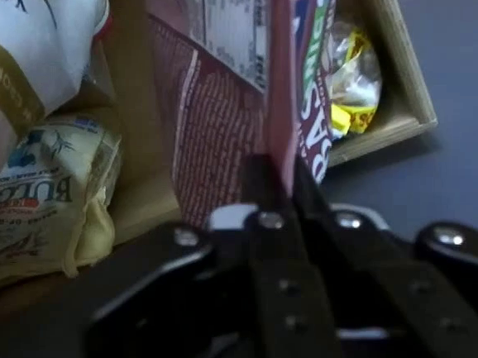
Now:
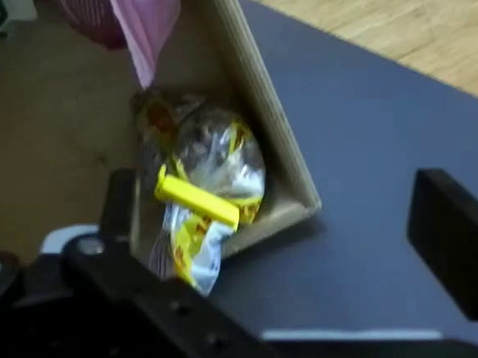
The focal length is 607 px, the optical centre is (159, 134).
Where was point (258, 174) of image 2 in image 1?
[374, 85]
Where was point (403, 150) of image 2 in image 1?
out of view
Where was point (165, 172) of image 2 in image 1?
hidden
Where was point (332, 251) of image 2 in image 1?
[444, 165]
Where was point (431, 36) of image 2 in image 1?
out of view
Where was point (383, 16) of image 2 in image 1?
out of view
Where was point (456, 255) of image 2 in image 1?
on the gripper
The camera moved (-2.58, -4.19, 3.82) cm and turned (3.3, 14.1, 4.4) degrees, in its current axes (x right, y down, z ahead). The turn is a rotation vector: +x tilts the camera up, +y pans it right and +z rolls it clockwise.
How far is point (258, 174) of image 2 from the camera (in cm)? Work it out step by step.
Same point in image 1: (374, 85)
Lens distortion: small
With the camera's turn undone = (374, 85) rotated by (-3.3, -14.1, -4.4) degrees = (213, 112)
Shift in y = 112 - 174 = -62 px
Pixels from centre = 112 - 134 = -22 px
Depth = (focal length × move down - pixels from centre × move ahead) / shift = (607 × (-4.19) - (-22) × 3.82) / (-62) = (-2543.33 - (-84.04)) / (-62) = -2459.29 / (-62) = 39.7 cm
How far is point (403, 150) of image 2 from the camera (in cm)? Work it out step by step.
Same point in image 1: out of view, so can't triangulate
Depth by eye ≈ 46.7 cm
